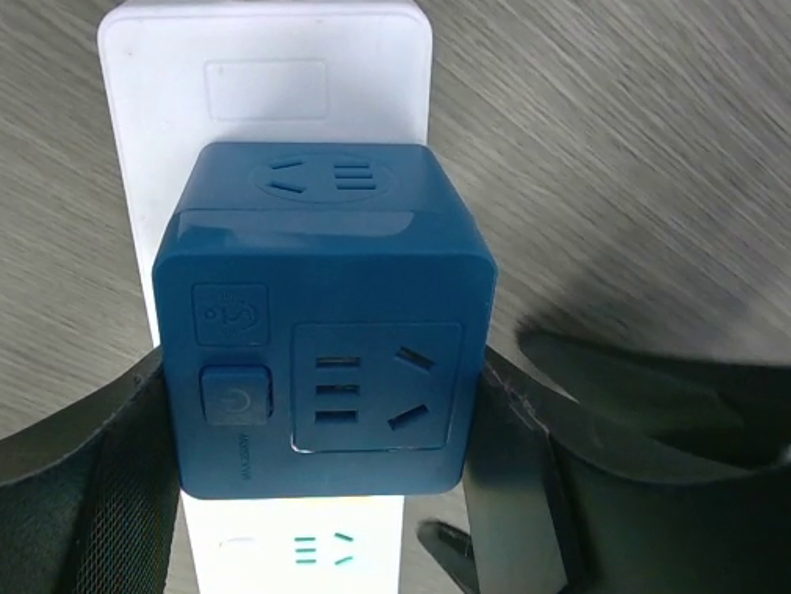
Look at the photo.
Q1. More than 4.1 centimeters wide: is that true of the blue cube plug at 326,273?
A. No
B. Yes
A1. B

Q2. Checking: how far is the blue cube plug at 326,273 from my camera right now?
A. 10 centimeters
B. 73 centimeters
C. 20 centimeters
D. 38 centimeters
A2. A

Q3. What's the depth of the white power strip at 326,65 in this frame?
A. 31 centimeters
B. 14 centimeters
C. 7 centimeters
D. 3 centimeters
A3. B

